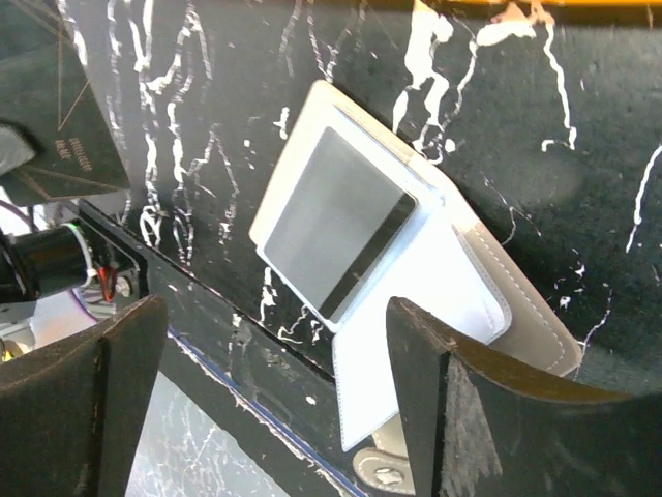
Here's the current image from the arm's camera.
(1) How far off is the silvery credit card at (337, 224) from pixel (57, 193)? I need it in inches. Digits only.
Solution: 4.8
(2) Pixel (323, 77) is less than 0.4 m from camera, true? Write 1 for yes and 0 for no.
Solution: 1
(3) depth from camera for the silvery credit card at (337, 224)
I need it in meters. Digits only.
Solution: 0.211
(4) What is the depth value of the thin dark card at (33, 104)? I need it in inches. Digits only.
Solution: 6.3
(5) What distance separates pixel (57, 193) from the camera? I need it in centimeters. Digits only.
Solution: 18.0
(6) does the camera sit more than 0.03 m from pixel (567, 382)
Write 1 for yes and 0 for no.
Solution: 1
